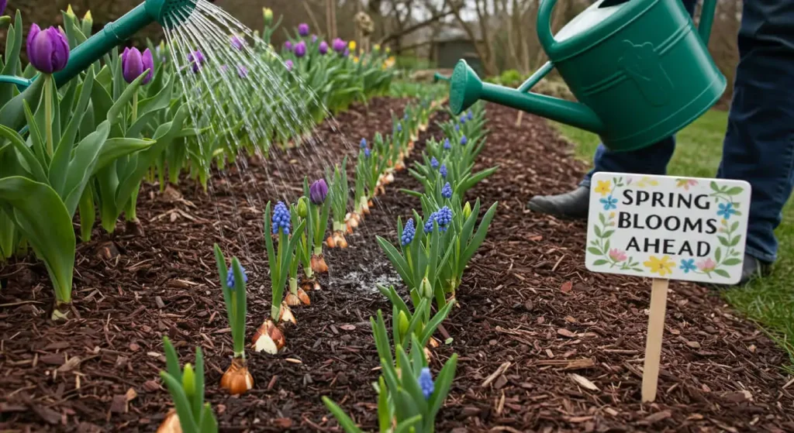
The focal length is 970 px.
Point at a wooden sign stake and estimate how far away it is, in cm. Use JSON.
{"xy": [654, 338], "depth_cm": 126.9}
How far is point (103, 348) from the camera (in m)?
1.33
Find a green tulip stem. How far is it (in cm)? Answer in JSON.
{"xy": [48, 112], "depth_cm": 133.4}
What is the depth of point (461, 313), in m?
1.53
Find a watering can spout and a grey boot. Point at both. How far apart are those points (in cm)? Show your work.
Watering can spout: pixel (518, 99), depth ~ 174.3 cm
Grey boot: pixel (563, 204), depth ~ 213.0 cm
Gap in the image plane ~ 23.7 cm
Depth gap = 213.0 - 174.3 = 38.7 cm
Total distance = sqrt(gap in the image plane**2 + depth gap**2) = sqrt(23.7**2 + 38.7**2) = 45.4 cm
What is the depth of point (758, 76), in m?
1.82
